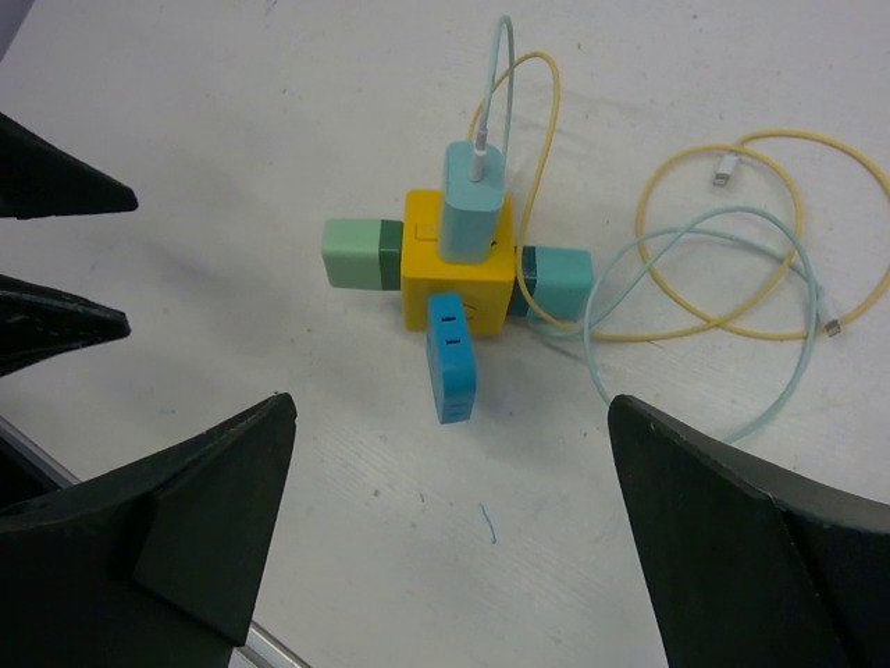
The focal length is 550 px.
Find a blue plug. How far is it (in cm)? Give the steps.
Pixel: (452, 356)
Opposite edges: (441, 294), (462, 420)
Size in the image = √((462 - 441)² + (420 - 294)²) = 128 px
Actual size ≈ 6.5 cm
Depth = focal length · actual size / size in the image = 550 · 6.5 / 128 = 27.9 cm
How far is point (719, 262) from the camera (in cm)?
31.6
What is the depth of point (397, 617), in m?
0.33
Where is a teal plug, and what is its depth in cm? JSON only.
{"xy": [556, 279], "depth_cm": 29.5}
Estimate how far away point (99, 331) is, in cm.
22.9
